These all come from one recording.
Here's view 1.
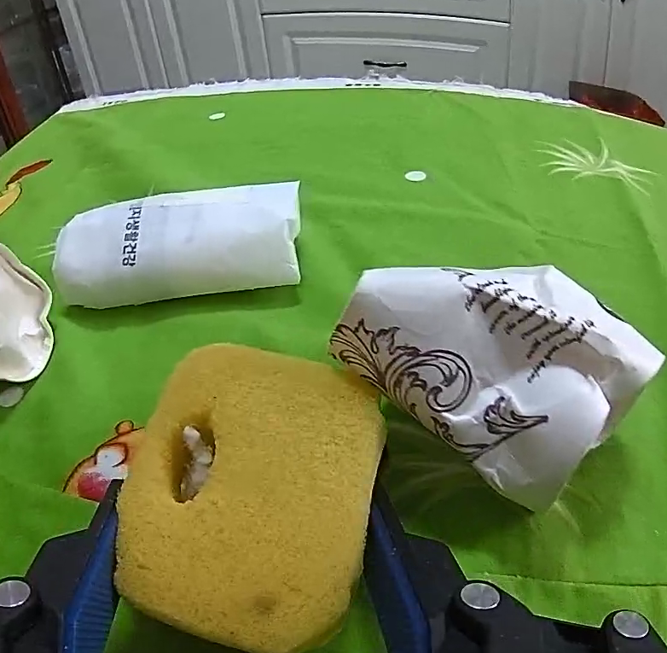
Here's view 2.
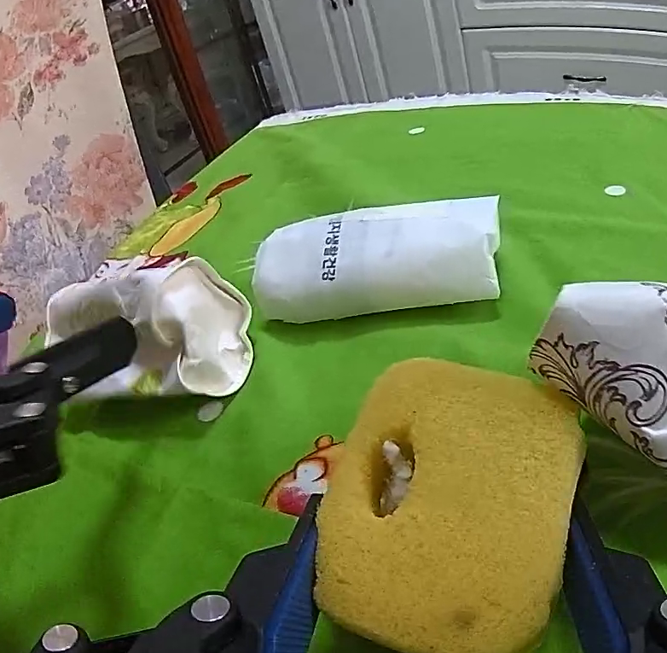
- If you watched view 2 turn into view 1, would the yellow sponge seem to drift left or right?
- Left.
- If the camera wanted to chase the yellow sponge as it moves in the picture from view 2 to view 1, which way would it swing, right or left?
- Left.
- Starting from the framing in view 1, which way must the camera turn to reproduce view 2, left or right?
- Left.
